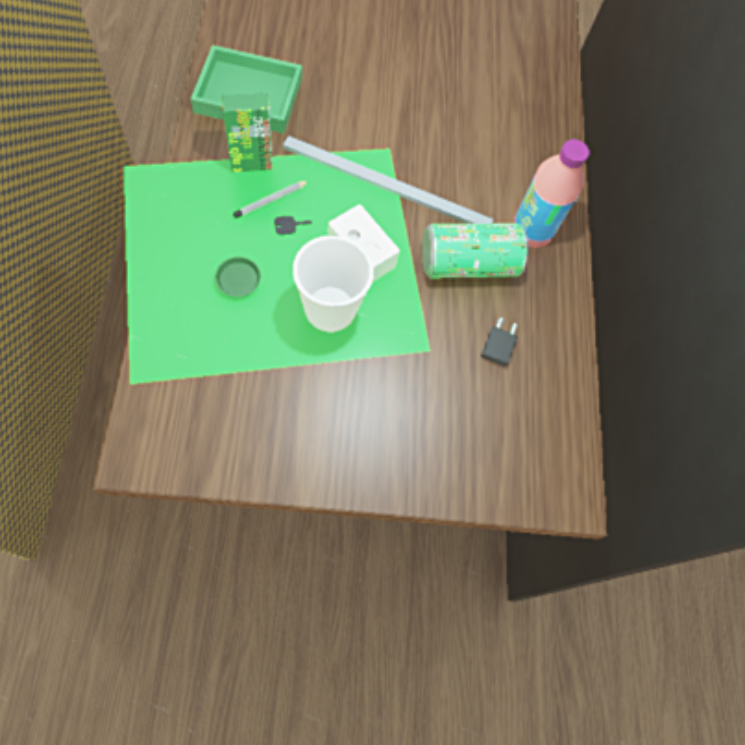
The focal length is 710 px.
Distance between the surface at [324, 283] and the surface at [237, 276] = 11 centimetres
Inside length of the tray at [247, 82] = 12 centimetres
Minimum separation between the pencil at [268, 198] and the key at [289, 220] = 2 centimetres
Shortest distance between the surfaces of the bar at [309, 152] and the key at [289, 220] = 9 centimetres
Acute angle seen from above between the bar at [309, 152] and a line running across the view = 23°
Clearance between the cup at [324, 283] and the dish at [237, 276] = 6 centimetres
